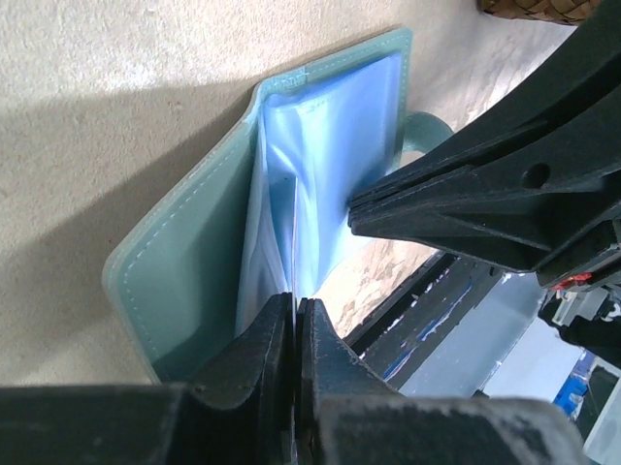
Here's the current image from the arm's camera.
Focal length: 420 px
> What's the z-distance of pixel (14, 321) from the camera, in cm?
Its depth is about 11.3 centimeters.
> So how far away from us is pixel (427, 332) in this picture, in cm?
Maybe 38.0 centimeters.
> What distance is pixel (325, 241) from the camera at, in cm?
18.1 centimeters or so.
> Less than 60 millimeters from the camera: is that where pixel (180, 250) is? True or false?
False
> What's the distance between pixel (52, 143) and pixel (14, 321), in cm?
I get 5.0 centimeters.
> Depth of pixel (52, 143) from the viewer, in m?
0.101 meters, roughly.
